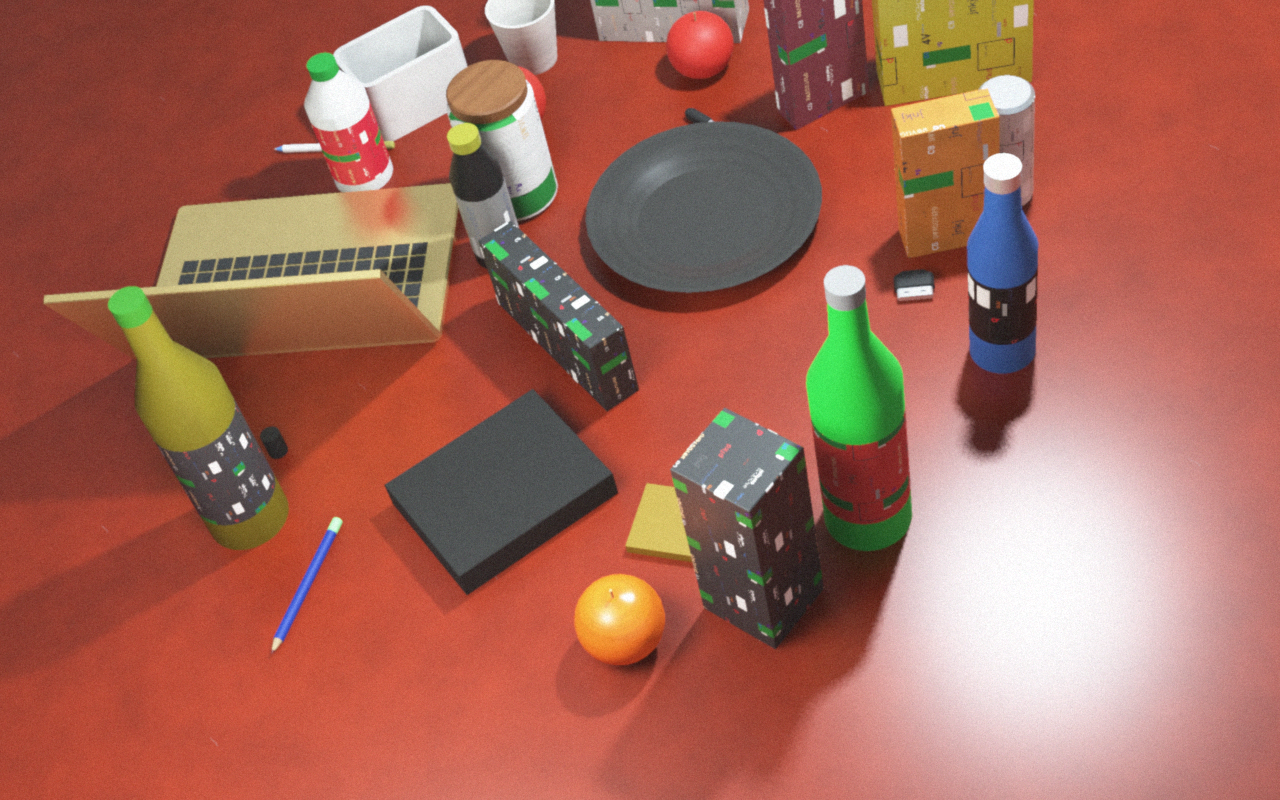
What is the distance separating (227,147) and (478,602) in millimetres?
709

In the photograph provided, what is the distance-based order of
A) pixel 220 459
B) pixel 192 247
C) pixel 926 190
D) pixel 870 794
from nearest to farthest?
pixel 870 794 → pixel 220 459 → pixel 926 190 → pixel 192 247

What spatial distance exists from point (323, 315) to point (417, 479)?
18.6 centimetres

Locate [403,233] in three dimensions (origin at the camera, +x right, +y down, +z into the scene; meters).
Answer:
(-0.244, -0.172, 1.835)

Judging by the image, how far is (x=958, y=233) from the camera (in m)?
1.701

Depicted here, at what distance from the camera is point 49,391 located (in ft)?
5.871

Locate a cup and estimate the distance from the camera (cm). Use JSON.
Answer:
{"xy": [525, 32], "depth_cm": 192.0}

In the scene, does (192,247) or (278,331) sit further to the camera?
(192,247)

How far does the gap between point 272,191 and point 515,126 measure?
0.336 meters

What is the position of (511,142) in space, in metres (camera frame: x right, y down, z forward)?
(-0.127, -0.254, 1.749)

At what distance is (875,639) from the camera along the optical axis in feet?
4.796

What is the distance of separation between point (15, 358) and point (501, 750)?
28.63 inches

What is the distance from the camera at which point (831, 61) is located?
1816mm

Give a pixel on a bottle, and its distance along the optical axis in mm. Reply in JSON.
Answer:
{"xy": [1002, 274], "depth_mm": 1511}

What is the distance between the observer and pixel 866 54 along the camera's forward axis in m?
1.835

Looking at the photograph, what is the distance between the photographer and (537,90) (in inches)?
73.97

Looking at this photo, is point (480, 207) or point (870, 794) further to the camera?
point (480, 207)

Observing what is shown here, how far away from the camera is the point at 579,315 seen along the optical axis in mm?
1614

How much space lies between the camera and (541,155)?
1.792 metres
